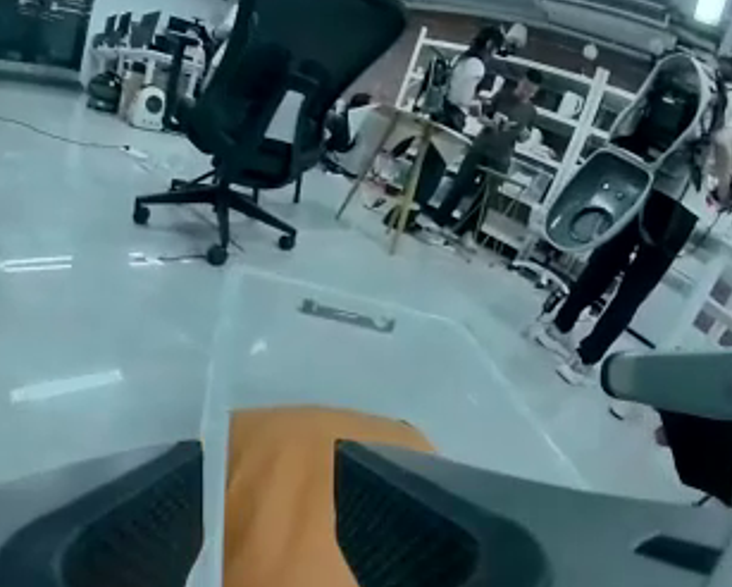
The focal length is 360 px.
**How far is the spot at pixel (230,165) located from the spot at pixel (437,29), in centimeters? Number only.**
448.0

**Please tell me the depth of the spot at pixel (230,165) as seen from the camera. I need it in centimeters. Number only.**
99.4

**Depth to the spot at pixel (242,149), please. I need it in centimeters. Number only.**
97.0

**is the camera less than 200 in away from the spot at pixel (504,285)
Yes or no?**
Yes.

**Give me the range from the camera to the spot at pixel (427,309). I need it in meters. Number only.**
1.546

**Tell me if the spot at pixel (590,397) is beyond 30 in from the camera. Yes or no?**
Yes.

